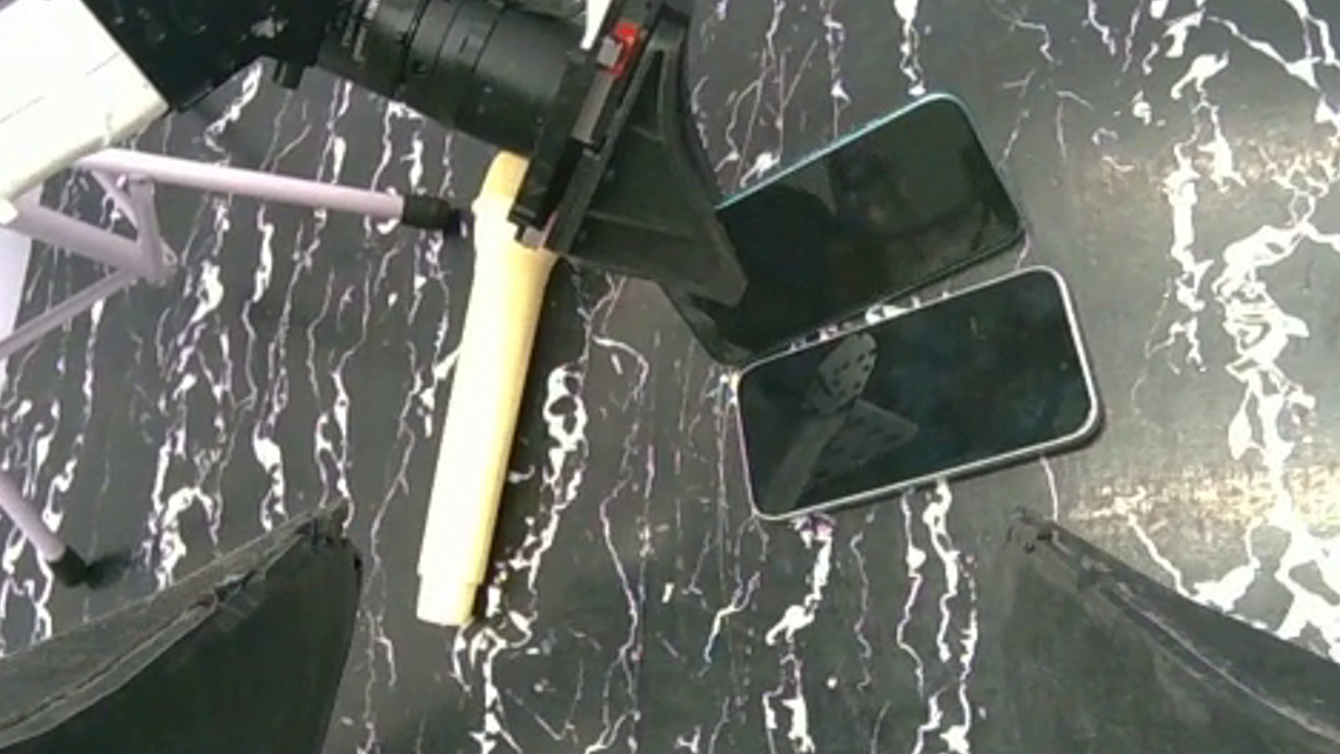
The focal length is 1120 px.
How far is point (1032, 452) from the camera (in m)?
0.421
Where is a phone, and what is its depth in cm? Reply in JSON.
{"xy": [961, 384], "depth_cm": 44.1}
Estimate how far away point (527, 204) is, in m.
0.427
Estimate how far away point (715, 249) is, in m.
0.460
